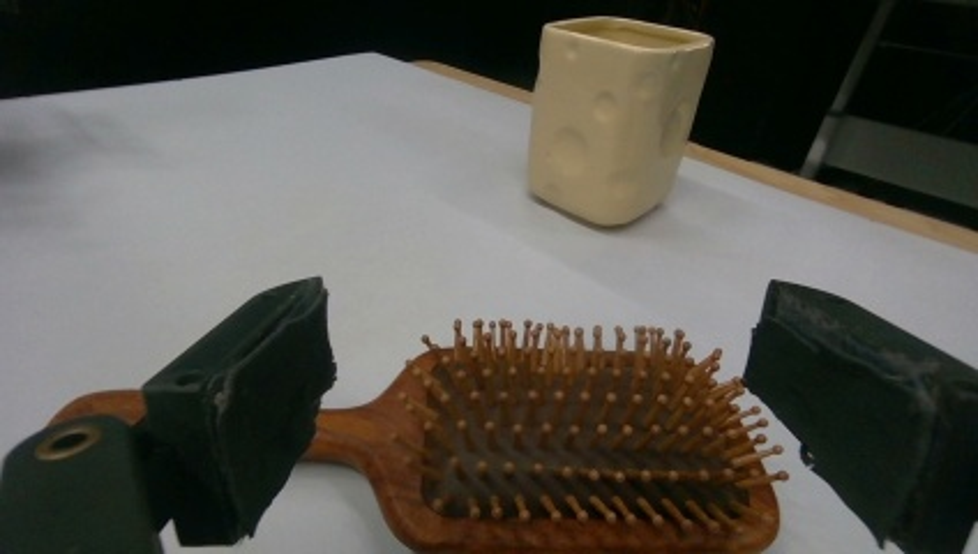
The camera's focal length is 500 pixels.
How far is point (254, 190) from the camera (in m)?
0.34
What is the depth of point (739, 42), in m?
1.50
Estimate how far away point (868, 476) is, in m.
0.07
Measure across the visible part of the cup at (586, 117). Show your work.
True span ~ 9.8 cm
Endpoints: (532, 108), (686, 136)
Span in pixels = sqrt((686 - 532)**2 + (136 - 108)**2) = 157 px
